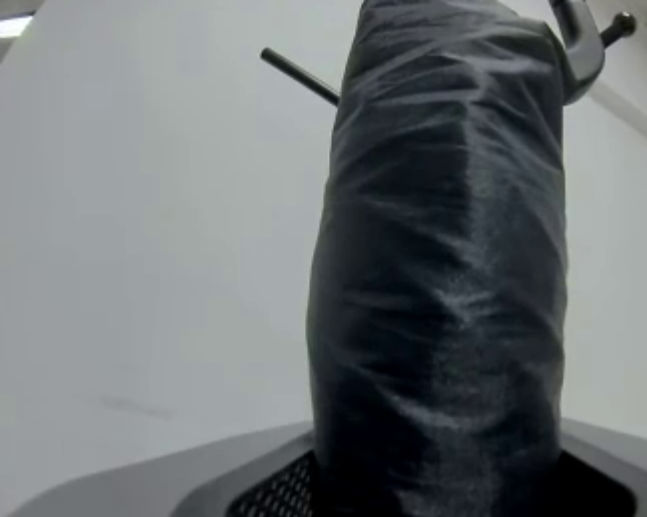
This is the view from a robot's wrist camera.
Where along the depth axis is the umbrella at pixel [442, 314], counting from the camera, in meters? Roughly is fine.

0.05 meters

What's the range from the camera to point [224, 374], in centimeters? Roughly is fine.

55 centimeters

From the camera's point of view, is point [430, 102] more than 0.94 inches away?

Yes

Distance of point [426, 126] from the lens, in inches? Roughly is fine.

2 inches

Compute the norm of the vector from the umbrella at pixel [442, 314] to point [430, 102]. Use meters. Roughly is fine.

0.05 meters

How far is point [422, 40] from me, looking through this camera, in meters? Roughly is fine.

0.07 meters

